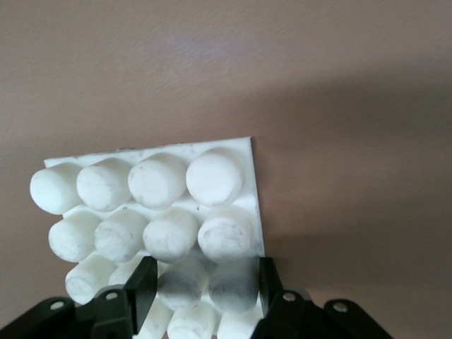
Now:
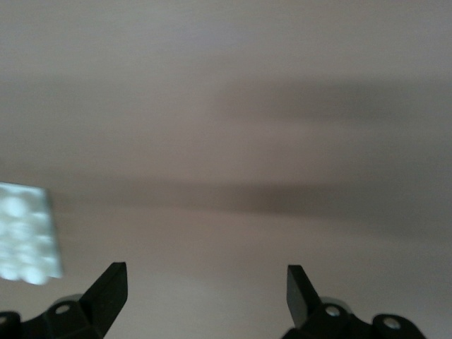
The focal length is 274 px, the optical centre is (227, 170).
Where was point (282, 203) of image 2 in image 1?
[395, 221]
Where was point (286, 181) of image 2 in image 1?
[398, 174]
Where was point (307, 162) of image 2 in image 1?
[443, 125]
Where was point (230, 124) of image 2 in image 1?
[266, 80]
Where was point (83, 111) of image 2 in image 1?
[30, 114]
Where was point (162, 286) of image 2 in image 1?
out of view
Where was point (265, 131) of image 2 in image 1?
[340, 77]
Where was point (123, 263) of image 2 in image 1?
on the gripper
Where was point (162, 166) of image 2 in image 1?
hidden
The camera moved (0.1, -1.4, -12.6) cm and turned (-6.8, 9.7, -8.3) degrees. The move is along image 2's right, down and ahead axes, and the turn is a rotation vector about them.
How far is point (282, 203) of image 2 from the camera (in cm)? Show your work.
In image 1: (395, 221)
Lens distortion: small
Corrected for the turn = (395, 221) rotated by (6.8, -9.7, 8.3) degrees = (329, 203)
Disparity in x = 329 - 282 = 47 px
Pixels from centre = 329 - 227 = 102 px
Depth = (focal length * move right - pixels from centre * move ahead) / disparity = (274 * 0.1 - 102 * (-12.6)) / 47 = (27.4 - (-1285.2)) / 47 = 1312.6 / 47 = 27.9 cm
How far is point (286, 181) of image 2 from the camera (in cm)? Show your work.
In image 1: (398, 174)
Lens distortion: small
Corrected for the turn = (398, 174) rotated by (6.8, -9.7, 8.3) degrees = (339, 162)
Disparity in x = 339 - 286 = 53 px
Pixels from centre = 339 - 227 = 112 px
Depth = (focal length * move right - pixels from centre * move ahead) / disparity = (274 * 0.1 - 112 * (-12.6)) / 53 = (27.4 - (-1411.2)) / 53 = 1438.6 / 53 = 27.1 cm
